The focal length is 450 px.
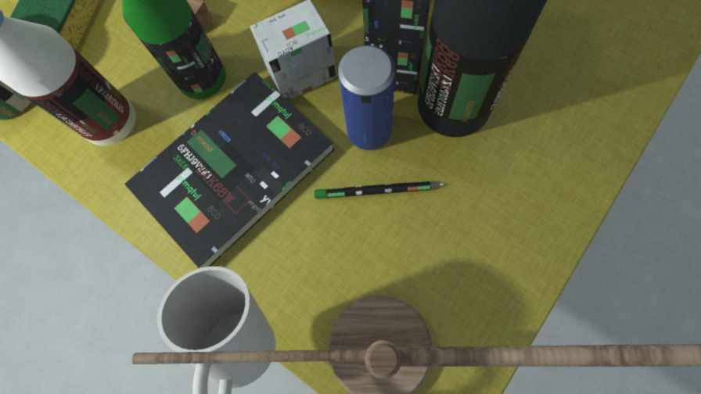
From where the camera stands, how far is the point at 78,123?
0.50 metres

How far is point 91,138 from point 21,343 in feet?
2.83

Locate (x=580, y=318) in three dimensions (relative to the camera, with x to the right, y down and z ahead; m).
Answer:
(0.532, 0.281, 1.044)

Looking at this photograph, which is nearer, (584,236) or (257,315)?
(257,315)

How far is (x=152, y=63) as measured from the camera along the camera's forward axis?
590 millimetres

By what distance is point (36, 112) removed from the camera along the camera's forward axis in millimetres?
578

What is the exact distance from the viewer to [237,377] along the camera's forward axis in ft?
1.19

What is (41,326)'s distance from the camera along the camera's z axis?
111.2 centimetres

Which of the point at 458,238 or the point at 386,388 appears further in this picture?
the point at 458,238

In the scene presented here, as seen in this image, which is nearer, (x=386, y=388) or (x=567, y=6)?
(x=386, y=388)

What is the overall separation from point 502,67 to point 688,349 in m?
0.28

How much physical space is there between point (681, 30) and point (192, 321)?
0.65 metres

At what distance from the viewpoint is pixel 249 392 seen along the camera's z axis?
1.04 meters

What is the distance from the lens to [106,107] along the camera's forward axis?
51.0cm

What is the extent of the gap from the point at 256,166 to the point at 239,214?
5.9 cm

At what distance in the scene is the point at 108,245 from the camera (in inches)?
45.86

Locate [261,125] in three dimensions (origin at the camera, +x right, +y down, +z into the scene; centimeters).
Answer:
(-10.4, -8.4, 53.0)
